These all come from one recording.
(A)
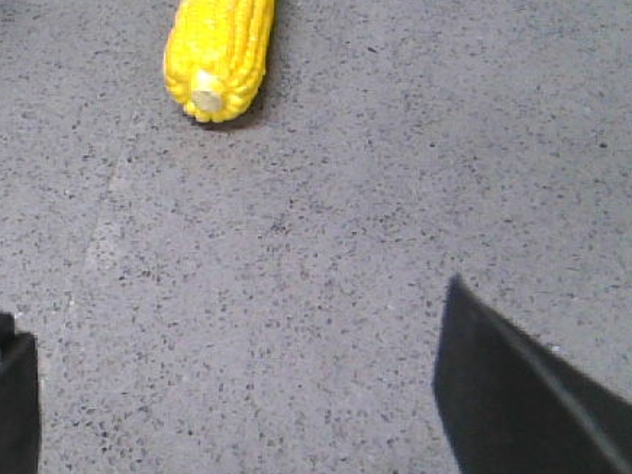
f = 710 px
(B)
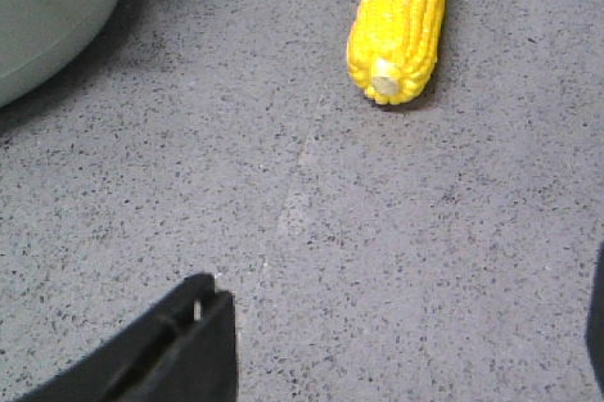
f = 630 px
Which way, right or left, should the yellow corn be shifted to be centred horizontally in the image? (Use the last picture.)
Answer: left
